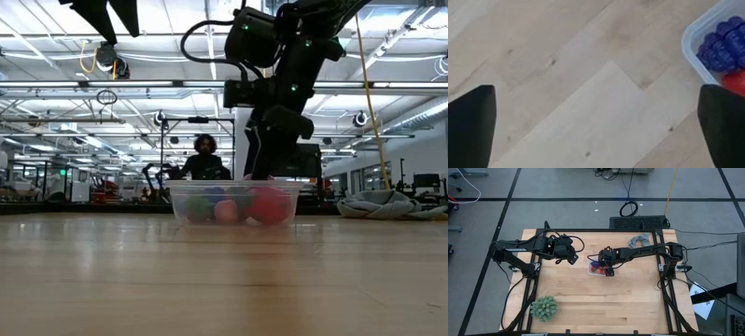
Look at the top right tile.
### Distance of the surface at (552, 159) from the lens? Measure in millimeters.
Roughly 384 mm.

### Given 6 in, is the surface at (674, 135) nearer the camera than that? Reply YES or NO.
NO.

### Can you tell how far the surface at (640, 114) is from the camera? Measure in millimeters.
Roughly 385 mm.

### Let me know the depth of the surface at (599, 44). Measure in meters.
Roughly 0.40 m.

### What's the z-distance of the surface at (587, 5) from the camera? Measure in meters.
Roughly 0.41 m.

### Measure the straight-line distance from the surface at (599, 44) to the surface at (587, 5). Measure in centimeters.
Roughly 5 cm.

